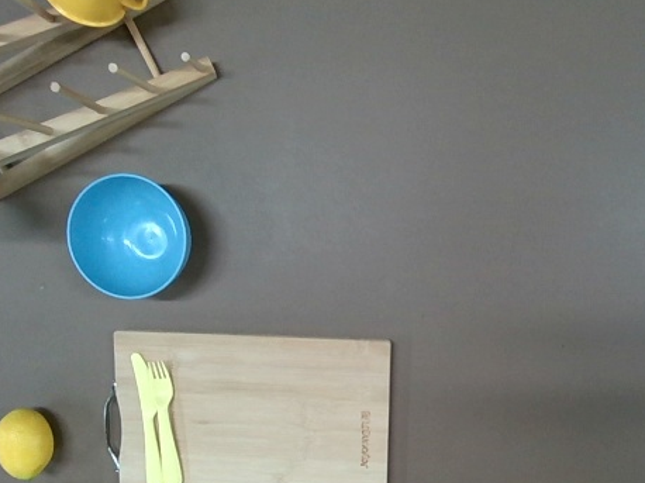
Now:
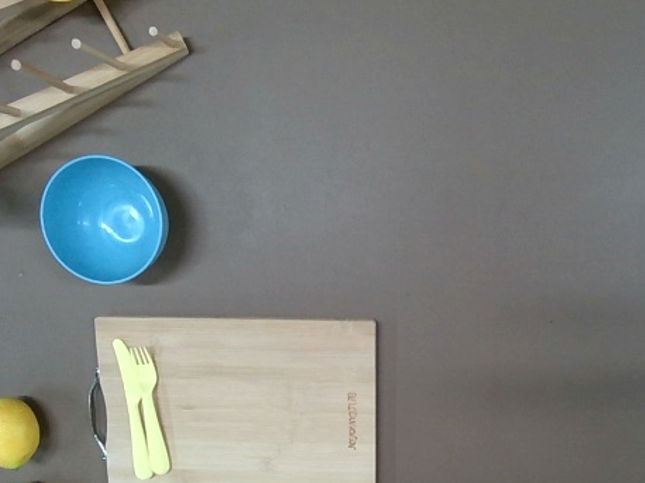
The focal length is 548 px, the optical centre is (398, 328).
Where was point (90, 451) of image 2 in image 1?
[103, 463]
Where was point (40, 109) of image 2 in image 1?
[71, 128]
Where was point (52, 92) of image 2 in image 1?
[84, 112]
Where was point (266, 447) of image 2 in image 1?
[279, 463]
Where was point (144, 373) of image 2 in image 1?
[160, 387]
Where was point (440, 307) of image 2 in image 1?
[454, 329]
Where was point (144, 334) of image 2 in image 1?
[162, 349]
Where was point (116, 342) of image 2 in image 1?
[134, 356]
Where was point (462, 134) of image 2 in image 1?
[480, 162]
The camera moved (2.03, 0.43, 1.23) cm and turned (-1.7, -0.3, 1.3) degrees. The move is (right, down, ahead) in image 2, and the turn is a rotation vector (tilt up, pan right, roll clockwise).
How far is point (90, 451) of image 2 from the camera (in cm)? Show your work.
Same point in image 1: (103, 463)
Lens distortion: small
Corrected for the turn = (103, 463) rotated by (1.7, 0.3, -1.3) degrees = (112, 452)
Parallax in x = 112 - 90 = 22 px
Pixels from centre = 112 - 398 = -286 px
Depth = (focal length · move right - pixels from centre · move ahead) / parallax = (548 · 2.03 - (-286) · 1.23) / 22 = (1112.44 - (-351.78)) / 22 = 1464.22 / 22 = 66.6 cm
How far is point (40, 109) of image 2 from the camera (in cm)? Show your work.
Same point in image 1: (71, 128)
Lens distortion: small
Corrected for the turn = (71, 128) rotated by (1.7, 0.3, -1.3) degrees = (67, 118)
Parallax in x = 67 - 40 = 27 px
Pixels from centre = 67 - 398 = -331 px
Depth = (focal length · move right - pixels from centre · move ahead) / parallax = (548 · 2.03 - (-331) · 1.23) / 27 = (1112.44 - (-407.13)) / 27 = 1519.57 / 27 = 56.3 cm
